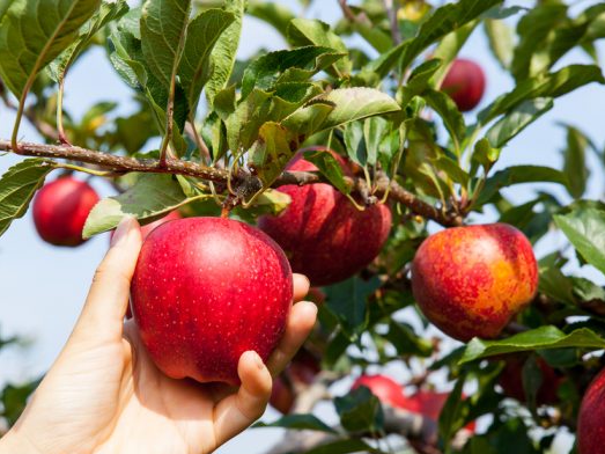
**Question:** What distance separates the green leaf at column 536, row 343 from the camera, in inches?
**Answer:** Estimated at 26.7 inches.

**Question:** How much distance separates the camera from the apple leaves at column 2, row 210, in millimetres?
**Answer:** About 652 millimetres from the camera.

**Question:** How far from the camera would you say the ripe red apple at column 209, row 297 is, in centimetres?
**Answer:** Maybe 64.0 centimetres.

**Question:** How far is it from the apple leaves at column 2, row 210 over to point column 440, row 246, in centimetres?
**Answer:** Around 26.1 centimetres.

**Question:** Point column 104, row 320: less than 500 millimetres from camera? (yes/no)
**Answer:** No.

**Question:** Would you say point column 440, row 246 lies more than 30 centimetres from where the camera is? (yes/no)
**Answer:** Yes.

